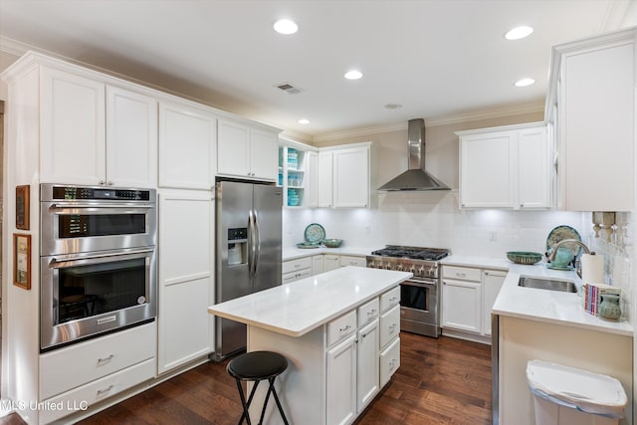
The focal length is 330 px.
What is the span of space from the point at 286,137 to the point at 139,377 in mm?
3581

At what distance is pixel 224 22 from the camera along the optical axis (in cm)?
218

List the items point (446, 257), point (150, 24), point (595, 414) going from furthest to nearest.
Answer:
point (446, 257) > point (150, 24) > point (595, 414)

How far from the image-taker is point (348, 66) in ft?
9.34

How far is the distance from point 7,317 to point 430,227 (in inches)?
174

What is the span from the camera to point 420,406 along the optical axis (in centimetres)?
251

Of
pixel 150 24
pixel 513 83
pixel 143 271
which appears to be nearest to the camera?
pixel 150 24

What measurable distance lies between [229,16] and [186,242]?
6.09 ft

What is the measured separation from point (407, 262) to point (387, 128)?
204 cm

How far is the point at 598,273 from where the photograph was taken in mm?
2041

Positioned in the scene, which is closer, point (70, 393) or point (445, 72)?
point (70, 393)

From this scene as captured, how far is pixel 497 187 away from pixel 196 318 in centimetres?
353

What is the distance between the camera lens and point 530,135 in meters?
3.61

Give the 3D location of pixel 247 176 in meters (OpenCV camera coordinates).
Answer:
(-0.78, -0.39, 3.61)

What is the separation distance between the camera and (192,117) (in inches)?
119

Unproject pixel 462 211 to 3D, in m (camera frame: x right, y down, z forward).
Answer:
(1.88, -0.01, 4.30)

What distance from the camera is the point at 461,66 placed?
9.30 ft

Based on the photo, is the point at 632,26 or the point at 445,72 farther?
the point at 445,72

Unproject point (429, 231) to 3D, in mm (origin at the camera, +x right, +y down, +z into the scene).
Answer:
(1533, 261, 4547)

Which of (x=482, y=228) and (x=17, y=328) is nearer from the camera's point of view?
(x=17, y=328)

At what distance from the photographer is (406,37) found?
2355 mm

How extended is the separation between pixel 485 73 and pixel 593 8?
984 millimetres

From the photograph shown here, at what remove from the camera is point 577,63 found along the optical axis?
180cm
